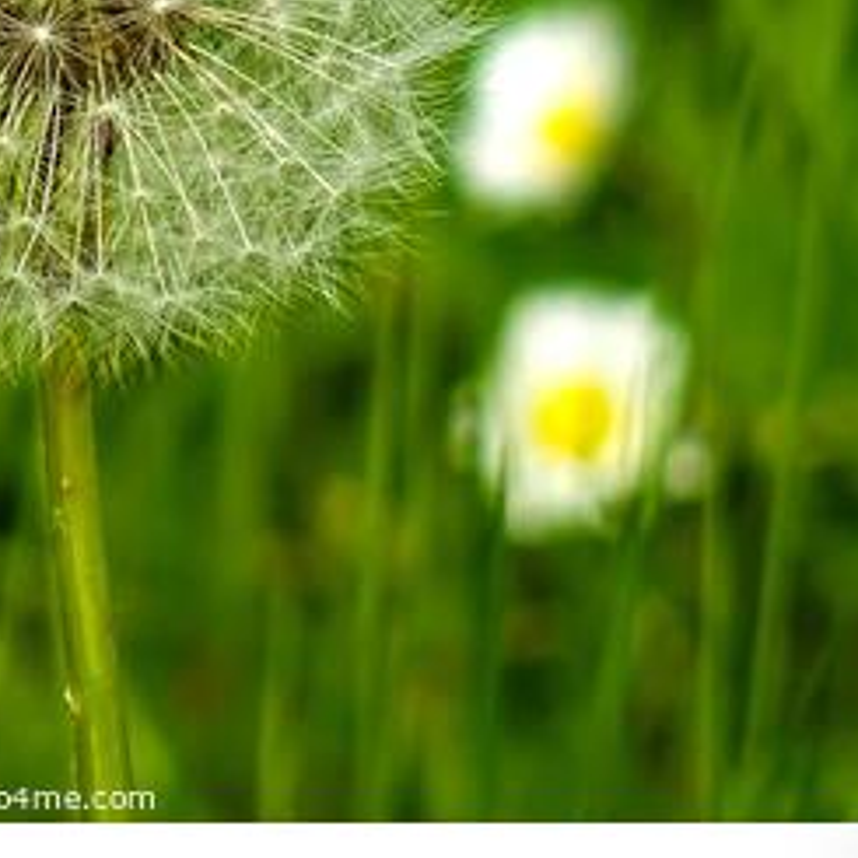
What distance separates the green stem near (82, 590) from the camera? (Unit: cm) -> 24.0
